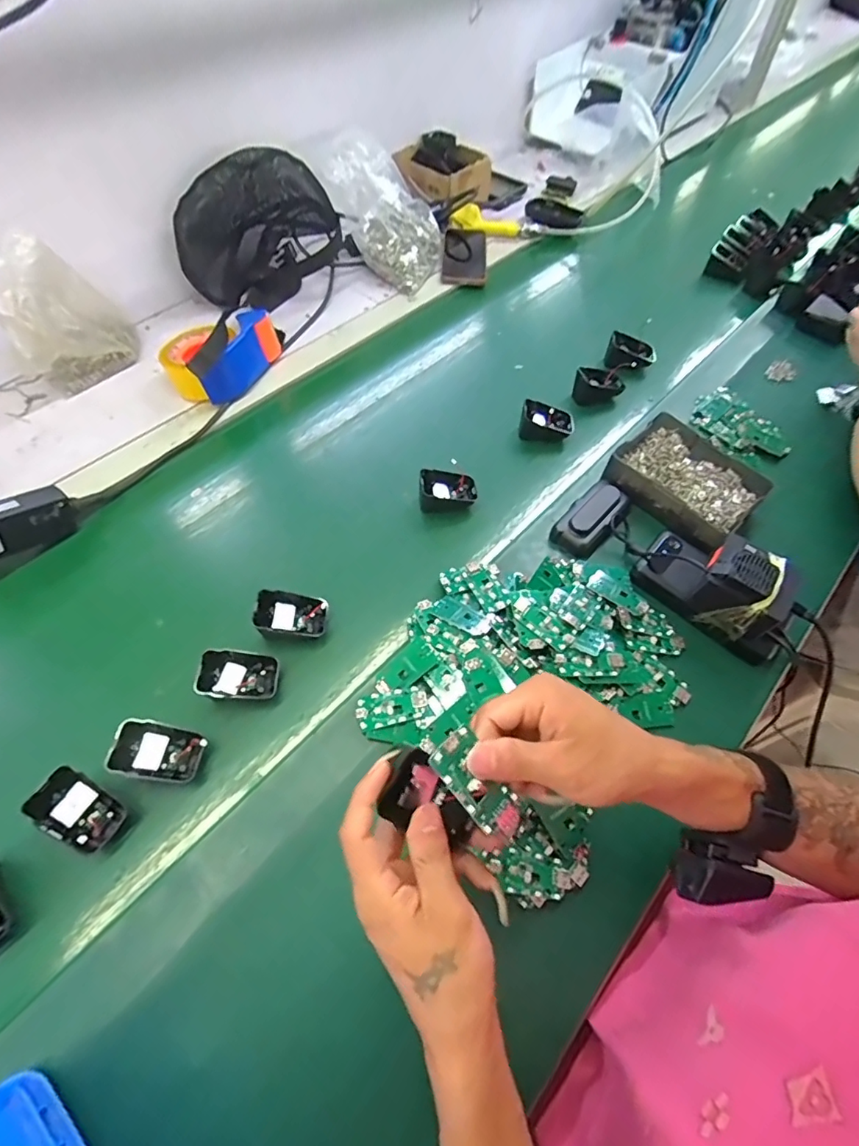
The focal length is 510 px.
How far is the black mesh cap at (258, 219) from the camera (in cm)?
78.0
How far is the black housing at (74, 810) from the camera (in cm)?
41.9
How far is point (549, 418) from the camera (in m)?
0.66
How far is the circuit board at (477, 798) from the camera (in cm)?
29.9
